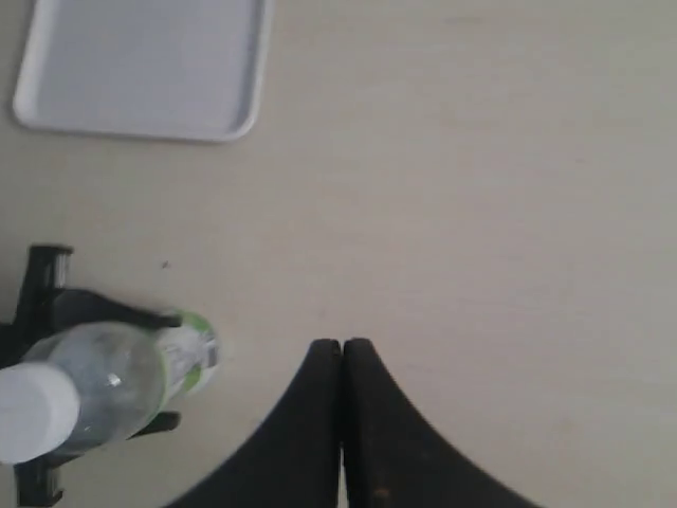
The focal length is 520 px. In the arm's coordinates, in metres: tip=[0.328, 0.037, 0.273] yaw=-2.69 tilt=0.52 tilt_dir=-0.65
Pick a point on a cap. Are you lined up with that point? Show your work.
Cap: at (38, 394)
Going straight down, the gripper lands at: (427, 317)
Offset right in the picture ≈ -0.141 m
Offset up in the picture ≈ -0.024 m
Picture right, in the arm's axes = (cos(yaw), sin(yaw)) = (cos(-2.69), sin(-2.69)) = (-0.900, -0.436)
Picture up, in the arm's axes = (-sin(yaw), cos(yaw)) = (0.436, -0.900)
Move = offset right · picture right + offset up · picture up = -0.141 · (-0.900, -0.436) + (-0.024) · (0.436, -0.900) = (0.116, 0.083) m
Goal = tip + move = (0.328, 0.037) + (0.116, 0.083) = (0.444, 0.120) m
Length of the move = √(0.116² + 0.083²) = 0.143 m
Lined up (within 0.02 m)? 0.143 ≥ 0.02, so no
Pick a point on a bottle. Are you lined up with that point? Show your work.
Bottle: at (92, 383)
Going straight down, the gripper lands at: (427, 317)
Offset right in the picture ≈ -0.147 m
Offset up in the picture ≈ -0.025 m
Picture right, in the arm's axes = (cos(yaw), sin(yaw)) = (cos(-2.69), sin(-2.69)) = (-0.900, -0.436)
Picture up, in the arm's axes = (-sin(yaw), cos(yaw)) = (0.436, -0.900)
Move = offset right · picture right + offset up · picture up = -0.147 · (-0.900, -0.436) + (-0.025) · (0.436, -0.900) = (0.121, 0.087) m
Goal = tip + move = (0.328, 0.037) + (0.121, 0.087) = (0.449, 0.124) m
Length of the move = √(0.121² + 0.087²) = 0.149 m
Lined up (within 0.02 m)? 0.149 ≥ 0.02, so no
